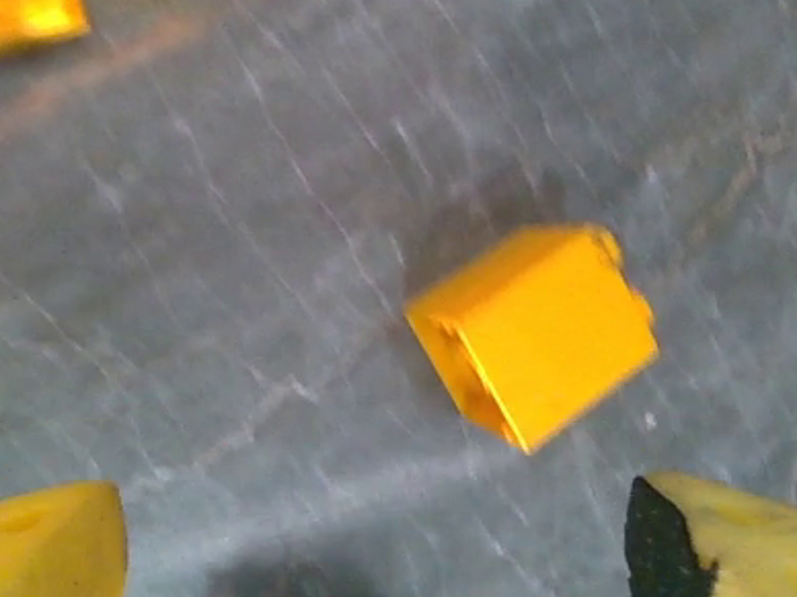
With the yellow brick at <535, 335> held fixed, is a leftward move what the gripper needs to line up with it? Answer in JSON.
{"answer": false}

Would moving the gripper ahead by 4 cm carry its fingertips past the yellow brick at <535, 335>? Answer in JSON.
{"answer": false}

